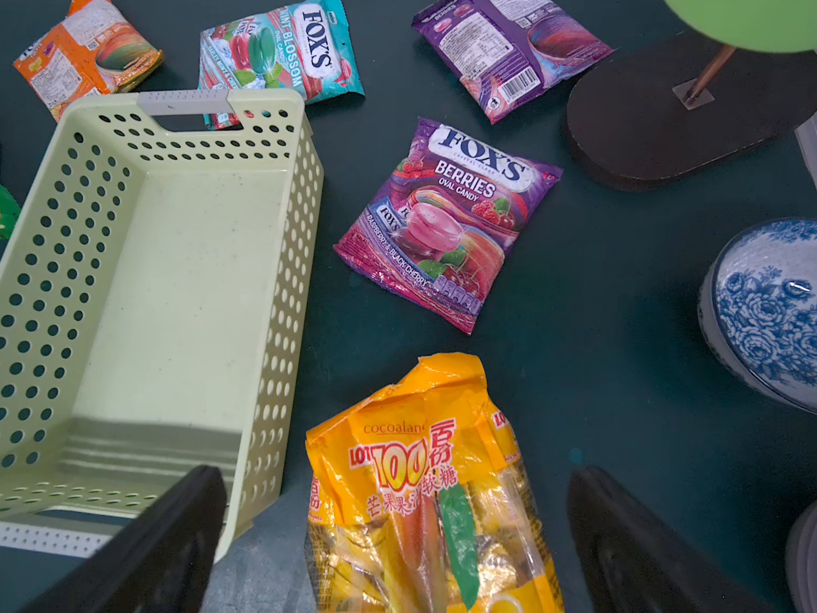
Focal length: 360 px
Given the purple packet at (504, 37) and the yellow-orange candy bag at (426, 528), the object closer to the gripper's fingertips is the yellow-orange candy bag.
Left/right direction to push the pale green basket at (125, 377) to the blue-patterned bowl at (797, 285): right.
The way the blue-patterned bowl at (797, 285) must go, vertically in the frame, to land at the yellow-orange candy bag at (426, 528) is down.
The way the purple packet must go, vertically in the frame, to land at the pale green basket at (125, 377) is down.
